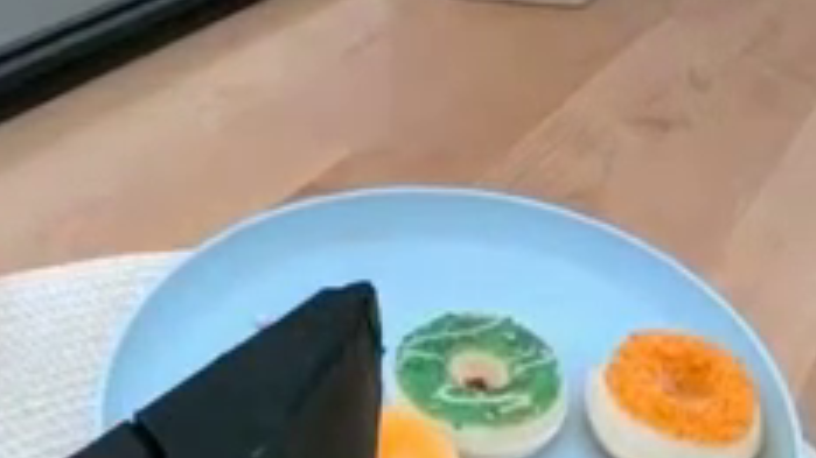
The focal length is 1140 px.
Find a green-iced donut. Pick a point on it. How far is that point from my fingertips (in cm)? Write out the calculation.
Where the fingertips would meet: pixel (623, 307), depth ≈ 11.0 cm
Green-iced donut: pixel (481, 372), depth ≈ 31.9 cm
Ahead = object depth − fingertip depth = 31.9 − 11.0 = 20.9 cm
Right of the fingertips ≈ -2.0 cm
Down from the fingertips ≈ 5.5 cm
Straight-line distance = √(ahead² + right² + down²) = √(20.9² + (-2.0)² + 5.5²) = 21.7 cm
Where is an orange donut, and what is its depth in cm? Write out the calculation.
Pixel: (674, 410)
Opposite edges: (590, 409), (758, 409)
Apparent span = 758 − 590 = 168 px
Actual span ≈ 4.7 cm
Distance from the camera = focal length × actual span ÷ apparent span = 1140 × 4.7 ÷ 168 = 31.9 cm
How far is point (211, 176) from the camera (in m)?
0.417
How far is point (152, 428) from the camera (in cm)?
7.4
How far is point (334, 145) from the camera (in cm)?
44.7
